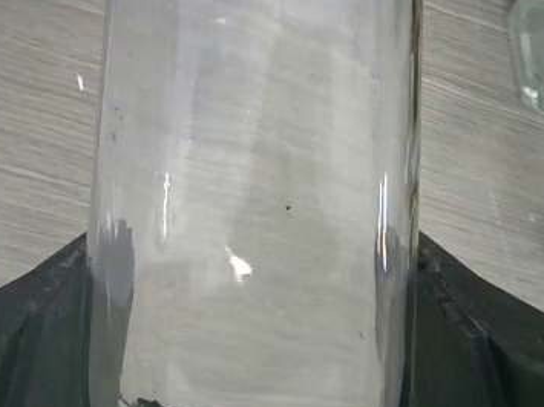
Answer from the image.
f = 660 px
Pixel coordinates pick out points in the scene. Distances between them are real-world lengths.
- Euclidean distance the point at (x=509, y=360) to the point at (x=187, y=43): 69 mm
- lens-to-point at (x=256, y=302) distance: 106 mm
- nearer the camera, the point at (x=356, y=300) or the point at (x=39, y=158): The point at (x=356, y=300)
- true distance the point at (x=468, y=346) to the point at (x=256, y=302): 33 mm
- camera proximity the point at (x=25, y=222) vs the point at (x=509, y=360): The point at (x=509, y=360)
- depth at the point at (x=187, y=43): 109 mm
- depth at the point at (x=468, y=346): 90 mm
